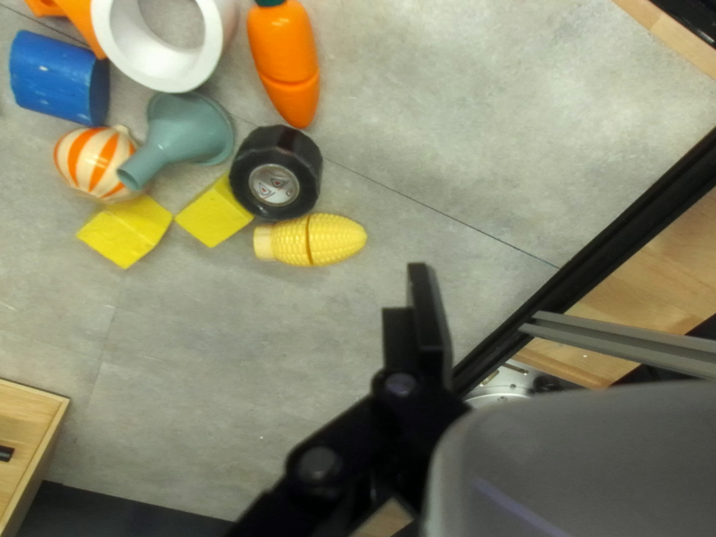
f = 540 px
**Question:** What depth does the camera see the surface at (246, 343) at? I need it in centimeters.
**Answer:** 50.8 cm.

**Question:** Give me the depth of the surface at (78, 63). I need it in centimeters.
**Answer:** 30.7 cm.

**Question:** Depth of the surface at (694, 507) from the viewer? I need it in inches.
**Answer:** 2.4 in.

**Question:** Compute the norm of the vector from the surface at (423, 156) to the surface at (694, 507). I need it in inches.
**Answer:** 12.2 in.

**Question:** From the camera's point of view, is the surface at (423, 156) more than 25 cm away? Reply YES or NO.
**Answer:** YES.

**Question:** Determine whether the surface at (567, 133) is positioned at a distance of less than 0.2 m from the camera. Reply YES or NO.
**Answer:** NO.

